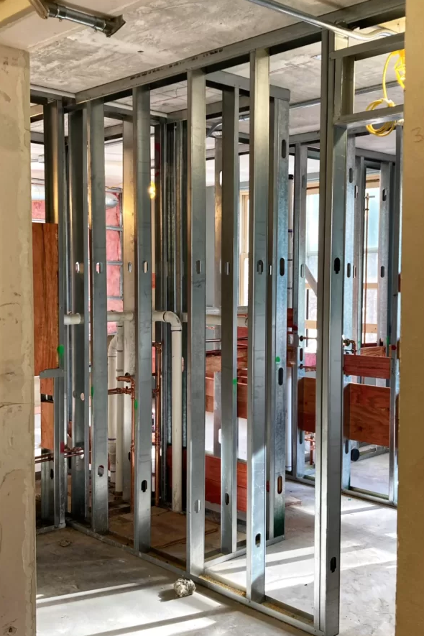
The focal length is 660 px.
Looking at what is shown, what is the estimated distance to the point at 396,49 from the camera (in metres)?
2.40

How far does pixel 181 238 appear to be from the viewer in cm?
428

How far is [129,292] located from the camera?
4306 mm

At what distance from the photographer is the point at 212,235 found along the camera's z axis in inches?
317

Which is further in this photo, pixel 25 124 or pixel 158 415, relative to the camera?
pixel 158 415

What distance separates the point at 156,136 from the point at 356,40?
1.93 m

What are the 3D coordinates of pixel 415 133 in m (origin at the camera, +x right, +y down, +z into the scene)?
(0.29, -0.26, 0.93)

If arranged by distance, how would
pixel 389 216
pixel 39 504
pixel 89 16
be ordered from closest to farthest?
pixel 89 16 → pixel 39 504 → pixel 389 216

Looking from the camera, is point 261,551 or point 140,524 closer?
point 261,551

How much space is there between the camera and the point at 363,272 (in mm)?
5674

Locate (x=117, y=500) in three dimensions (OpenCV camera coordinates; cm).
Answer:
(-63, 122, 441)

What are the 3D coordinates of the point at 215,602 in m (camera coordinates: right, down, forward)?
(0.02, 1.32, 3.05)

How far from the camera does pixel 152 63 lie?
3.27 metres

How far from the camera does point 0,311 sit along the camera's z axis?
6.46ft

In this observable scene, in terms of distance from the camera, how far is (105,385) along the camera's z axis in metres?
3.87

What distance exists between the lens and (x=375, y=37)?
8.23 ft

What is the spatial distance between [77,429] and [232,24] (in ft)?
8.26

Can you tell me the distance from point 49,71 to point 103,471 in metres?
2.23

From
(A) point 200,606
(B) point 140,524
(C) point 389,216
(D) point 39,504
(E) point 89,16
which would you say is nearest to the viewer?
(E) point 89,16

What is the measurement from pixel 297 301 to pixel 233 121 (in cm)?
180

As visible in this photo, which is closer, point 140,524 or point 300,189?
point 140,524

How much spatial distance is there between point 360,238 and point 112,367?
7.43ft

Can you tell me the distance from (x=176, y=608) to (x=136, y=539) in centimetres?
66
